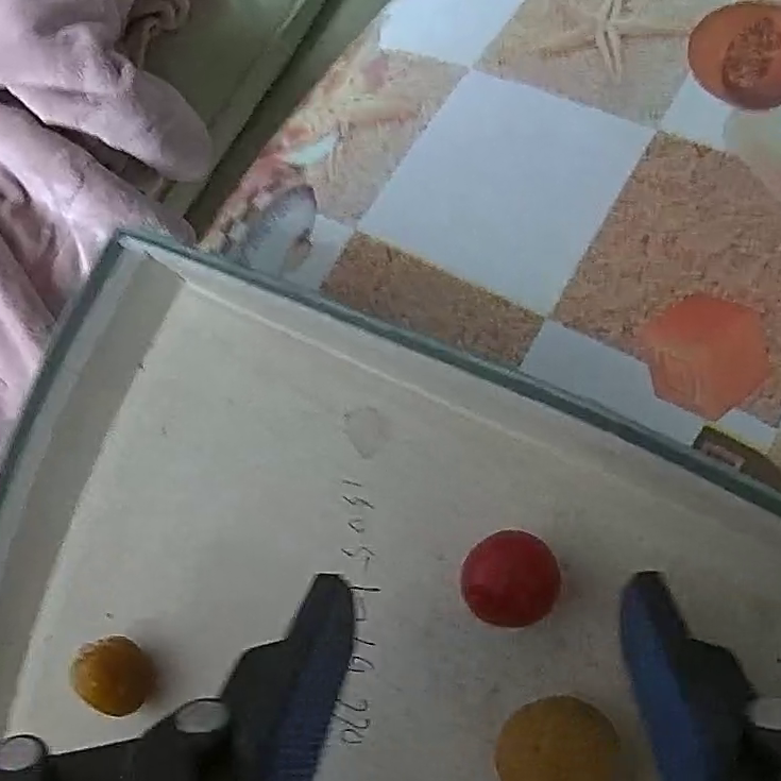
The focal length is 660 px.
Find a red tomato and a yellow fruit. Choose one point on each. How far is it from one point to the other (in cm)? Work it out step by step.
Red tomato: at (511, 580), depth ≈ 12.1 cm
Yellow fruit: at (557, 758), depth ≈ 10.7 cm
Gap across the image ≈ 3.2 cm
Depth gap = 12.1 − 10.7 = 1.4 cm
Straight-line distance = √(gap across the image² + depth gap²) = √(3.2² + 1.4²) = 3.5 cm
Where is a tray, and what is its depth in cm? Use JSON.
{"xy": [709, 474], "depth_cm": 10.5}
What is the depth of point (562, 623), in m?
0.133
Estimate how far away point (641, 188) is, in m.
0.161
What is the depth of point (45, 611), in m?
0.178
